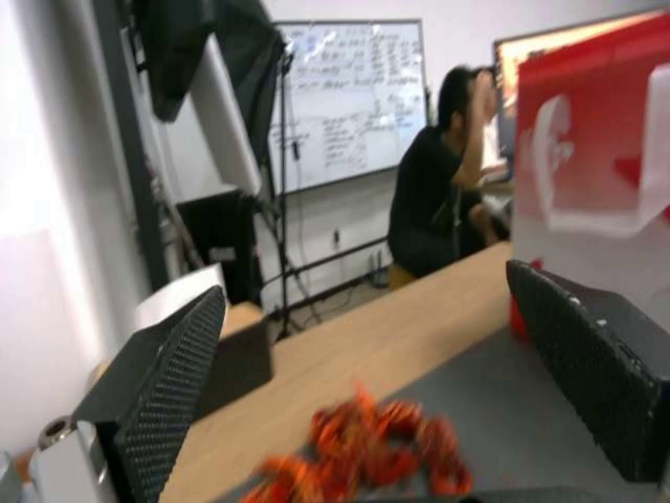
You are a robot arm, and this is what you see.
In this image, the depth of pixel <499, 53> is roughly 1.36 m.
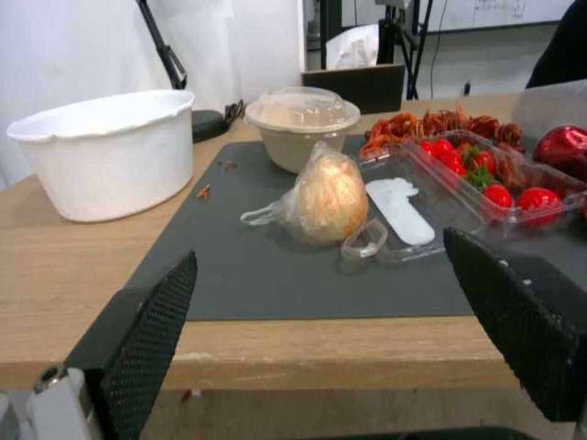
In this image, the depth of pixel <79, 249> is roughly 0.34 m.
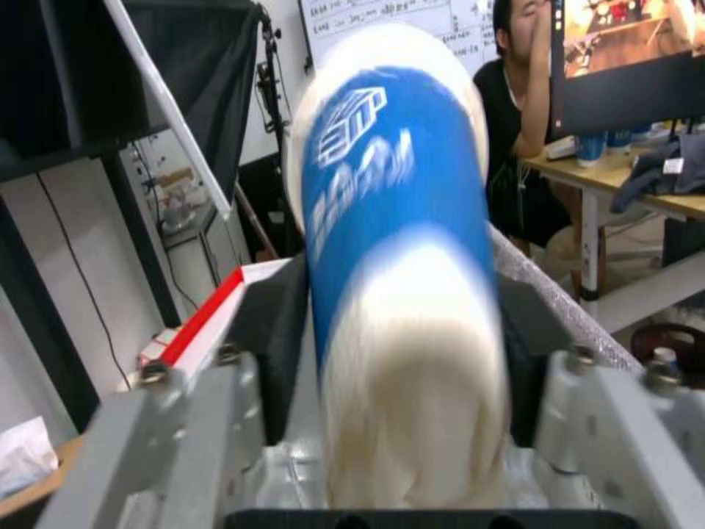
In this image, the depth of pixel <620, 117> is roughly 0.98 m.
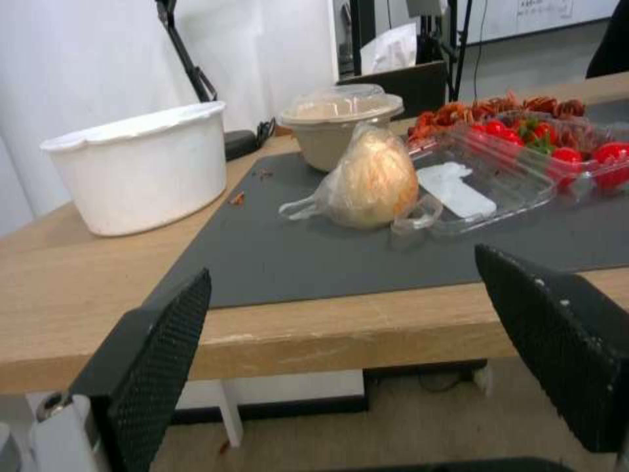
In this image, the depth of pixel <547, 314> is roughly 0.08 m.
